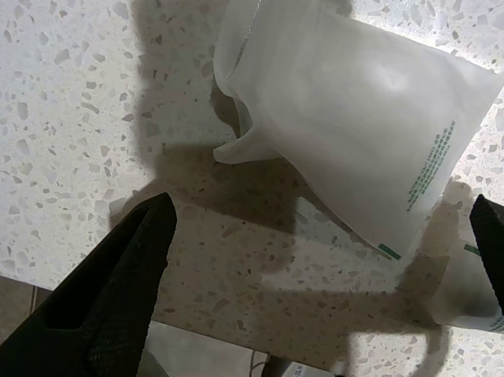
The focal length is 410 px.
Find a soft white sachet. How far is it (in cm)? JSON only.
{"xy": [353, 131], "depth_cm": 11.4}
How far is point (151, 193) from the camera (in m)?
0.146
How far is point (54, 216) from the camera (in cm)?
15.0
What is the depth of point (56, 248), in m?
0.154
